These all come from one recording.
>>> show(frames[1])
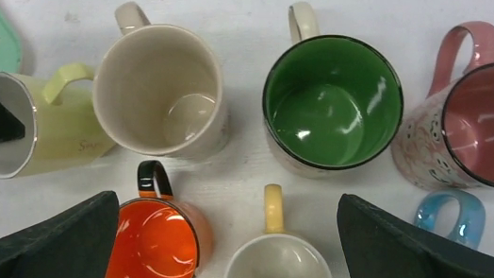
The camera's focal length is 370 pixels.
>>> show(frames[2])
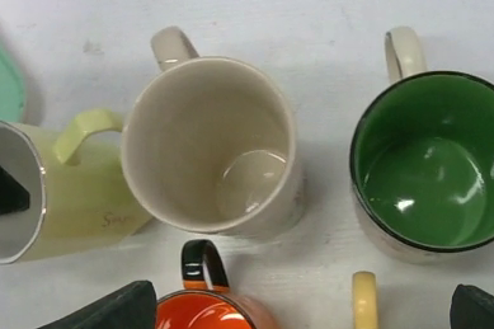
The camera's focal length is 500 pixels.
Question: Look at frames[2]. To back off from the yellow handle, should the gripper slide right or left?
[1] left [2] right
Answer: 2

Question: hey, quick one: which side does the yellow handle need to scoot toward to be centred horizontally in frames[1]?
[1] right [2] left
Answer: 1

